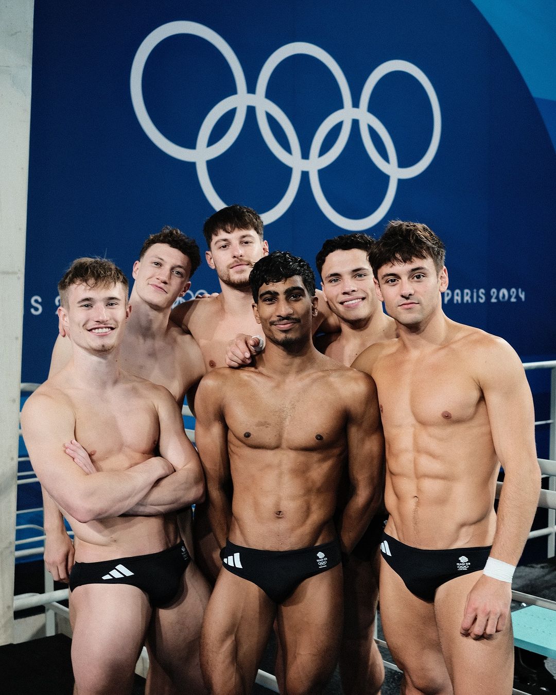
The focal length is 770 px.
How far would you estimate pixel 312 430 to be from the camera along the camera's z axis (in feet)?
9.14

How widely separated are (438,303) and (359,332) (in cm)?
76

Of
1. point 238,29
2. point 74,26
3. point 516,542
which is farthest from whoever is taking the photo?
point 238,29

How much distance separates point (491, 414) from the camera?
254 cm

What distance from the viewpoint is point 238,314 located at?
359cm

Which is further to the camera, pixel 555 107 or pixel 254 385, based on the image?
pixel 555 107

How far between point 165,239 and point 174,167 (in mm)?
2721

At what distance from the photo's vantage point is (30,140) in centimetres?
523

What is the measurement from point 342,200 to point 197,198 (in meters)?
1.62

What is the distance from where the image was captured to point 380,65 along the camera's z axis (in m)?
7.46

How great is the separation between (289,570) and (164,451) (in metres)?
0.65

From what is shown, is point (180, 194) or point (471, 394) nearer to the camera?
point (471, 394)

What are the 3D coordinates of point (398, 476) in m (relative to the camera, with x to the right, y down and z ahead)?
(0.43, 0.46, 2.75)

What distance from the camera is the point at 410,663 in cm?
276

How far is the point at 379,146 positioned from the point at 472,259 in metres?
1.74

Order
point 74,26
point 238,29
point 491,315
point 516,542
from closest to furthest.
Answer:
1. point 516,542
2. point 74,26
3. point 238,29
4. point 491,315

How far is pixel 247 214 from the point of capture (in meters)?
3.52

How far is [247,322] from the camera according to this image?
11.8 feet

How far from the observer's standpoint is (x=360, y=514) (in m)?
2.93

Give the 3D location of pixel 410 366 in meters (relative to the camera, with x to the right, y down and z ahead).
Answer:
(0.48, 0.07, 2.79)

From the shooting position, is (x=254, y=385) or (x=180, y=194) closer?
(x=254, y=385)

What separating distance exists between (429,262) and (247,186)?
403cm

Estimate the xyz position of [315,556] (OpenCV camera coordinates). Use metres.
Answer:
(0.14, 0.76, 2.81)
